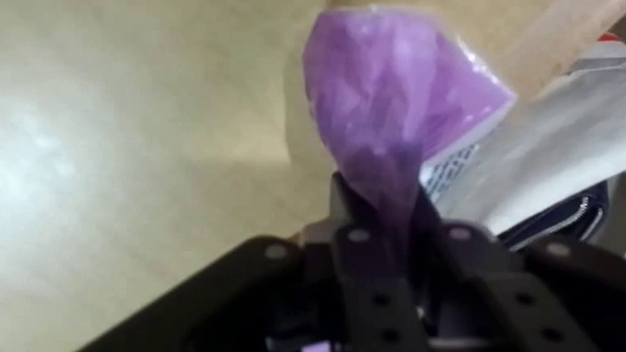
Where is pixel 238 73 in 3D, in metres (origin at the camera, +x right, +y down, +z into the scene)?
(-0.023, -0.031, 0.177)

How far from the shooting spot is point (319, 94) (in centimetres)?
15.3

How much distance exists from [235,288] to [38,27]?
0.109 meters

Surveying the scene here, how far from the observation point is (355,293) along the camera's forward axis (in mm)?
101

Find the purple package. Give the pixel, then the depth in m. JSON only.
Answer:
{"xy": [377, 77], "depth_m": 0.145}

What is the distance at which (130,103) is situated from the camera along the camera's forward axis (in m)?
0.178

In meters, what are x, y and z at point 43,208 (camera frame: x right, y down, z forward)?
(-0.089, 0.011, 0.190)

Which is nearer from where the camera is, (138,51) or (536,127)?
(138,51)

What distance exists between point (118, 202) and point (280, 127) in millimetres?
59

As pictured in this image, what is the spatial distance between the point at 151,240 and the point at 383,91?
0.325 feet

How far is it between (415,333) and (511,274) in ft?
0.087

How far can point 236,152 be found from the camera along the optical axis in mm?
187

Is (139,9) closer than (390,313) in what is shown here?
No

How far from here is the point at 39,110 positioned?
6.95 inches

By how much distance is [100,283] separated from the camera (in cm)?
20.3

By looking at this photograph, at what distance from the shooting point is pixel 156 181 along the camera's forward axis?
189 millimetres

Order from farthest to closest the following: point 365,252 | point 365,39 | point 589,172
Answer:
point 589,172 → point 365,39 → point 365,252

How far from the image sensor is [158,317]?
10.0cm
